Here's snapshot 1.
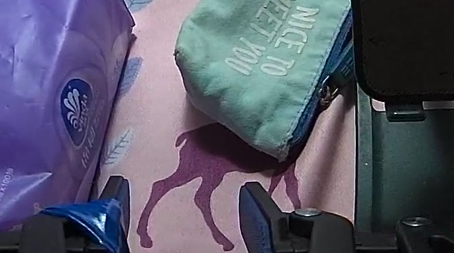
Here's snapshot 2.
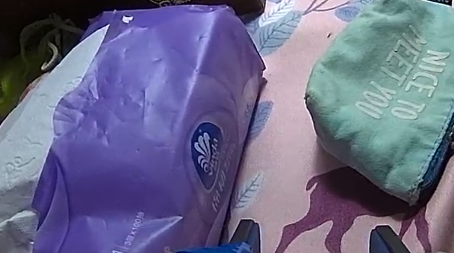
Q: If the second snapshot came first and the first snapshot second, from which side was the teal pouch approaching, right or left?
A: right
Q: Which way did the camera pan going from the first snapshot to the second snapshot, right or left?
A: left
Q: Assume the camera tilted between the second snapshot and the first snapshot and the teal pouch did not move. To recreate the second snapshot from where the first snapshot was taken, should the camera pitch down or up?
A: up
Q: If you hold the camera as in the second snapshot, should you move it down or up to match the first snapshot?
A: down
